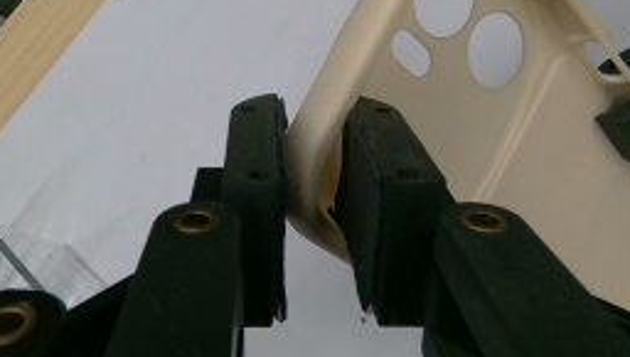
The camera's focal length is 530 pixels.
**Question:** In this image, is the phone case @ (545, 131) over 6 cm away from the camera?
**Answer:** Yes

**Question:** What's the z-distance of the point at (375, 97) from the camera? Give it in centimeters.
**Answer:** 11.2

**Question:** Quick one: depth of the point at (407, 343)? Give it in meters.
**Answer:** 0.258

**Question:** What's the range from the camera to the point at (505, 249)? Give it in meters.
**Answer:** 0.069

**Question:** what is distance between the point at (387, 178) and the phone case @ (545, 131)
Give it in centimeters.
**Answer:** 8.1

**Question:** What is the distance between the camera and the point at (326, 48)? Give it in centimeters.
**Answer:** 31.5

